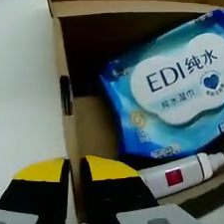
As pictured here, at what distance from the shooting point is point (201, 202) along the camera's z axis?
191mm

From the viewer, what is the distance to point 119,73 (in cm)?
20.2

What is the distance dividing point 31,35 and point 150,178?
9.25 inches

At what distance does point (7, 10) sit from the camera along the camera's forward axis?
11.03 inches

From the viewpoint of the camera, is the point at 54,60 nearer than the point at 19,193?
No

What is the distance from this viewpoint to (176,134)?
0.18 metres

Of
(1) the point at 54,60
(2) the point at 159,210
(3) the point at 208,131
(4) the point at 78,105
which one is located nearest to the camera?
(2) the point at 159,210

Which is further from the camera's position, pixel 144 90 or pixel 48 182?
pixel 144 90

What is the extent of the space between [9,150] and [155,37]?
7.27 inches

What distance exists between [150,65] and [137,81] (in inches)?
0.78

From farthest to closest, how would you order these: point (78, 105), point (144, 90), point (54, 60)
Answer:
1. point (54, 60)
2. point (78, 105)
3. point (144, 90)

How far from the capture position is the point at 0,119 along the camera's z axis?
0.654 feet

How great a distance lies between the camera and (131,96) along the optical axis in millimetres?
194

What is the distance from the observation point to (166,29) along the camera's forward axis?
19.9 cm

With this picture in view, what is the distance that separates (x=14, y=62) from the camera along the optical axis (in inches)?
9.26

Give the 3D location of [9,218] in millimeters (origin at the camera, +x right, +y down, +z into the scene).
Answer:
(-31, 38, 58)

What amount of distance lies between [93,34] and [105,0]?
0.15 meters

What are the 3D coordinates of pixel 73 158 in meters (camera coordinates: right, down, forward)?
(-0.021, 0.027, 0.115)

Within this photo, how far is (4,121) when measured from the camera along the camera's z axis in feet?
0.65

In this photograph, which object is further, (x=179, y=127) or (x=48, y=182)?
(x=179, y=127)

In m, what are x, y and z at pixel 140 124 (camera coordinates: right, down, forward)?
(0.025, 0.011, 0.185)

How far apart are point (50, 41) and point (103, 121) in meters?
0.13

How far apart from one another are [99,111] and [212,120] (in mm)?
113
